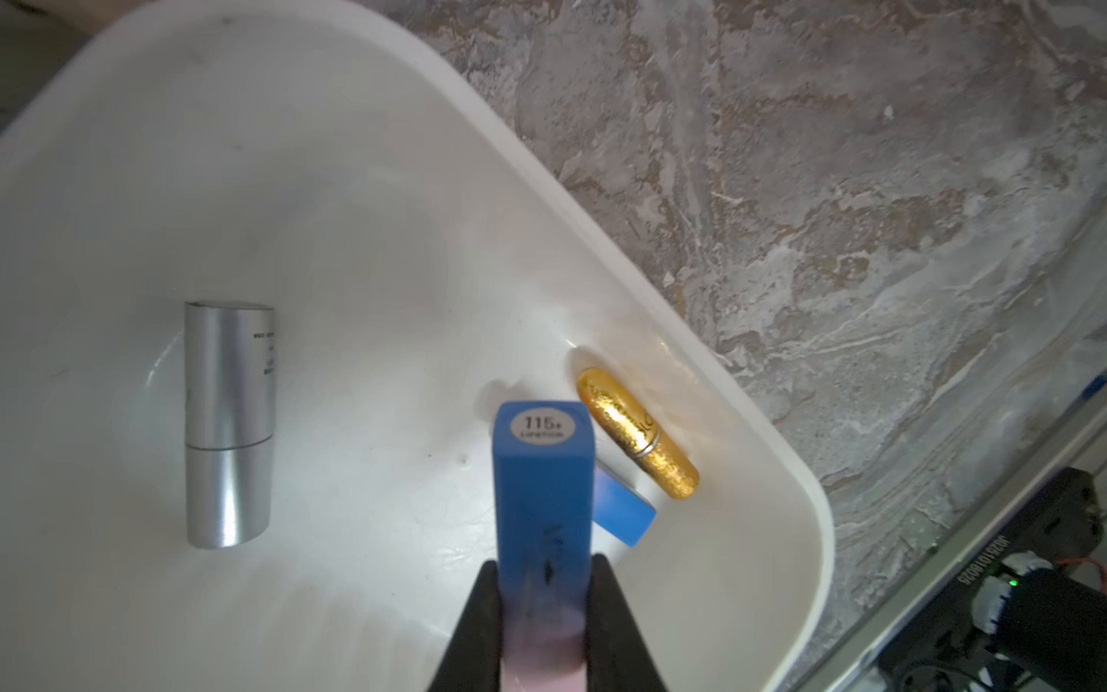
Question: If the image is turned a quarter turn clockwise, does the silver tube near (226, 425) end up higher or lower than the pink-and-blue lipstick near (541, 492)?
Answer: Higher.

Question: A rope from the camera is just long enough to reach the silver tube near (226, 425). Would it reach the pink-and-blue lipstick near (541, 492) too?
Answer: Yes.

Question: Suppose I rotate this shot 90° counterclockwise to make it portrait. Will the silver tube near (226, 425) sit higher or lower in the frame than the pink-and-blue lipstick near (541, 492)?
Answer: Lower.

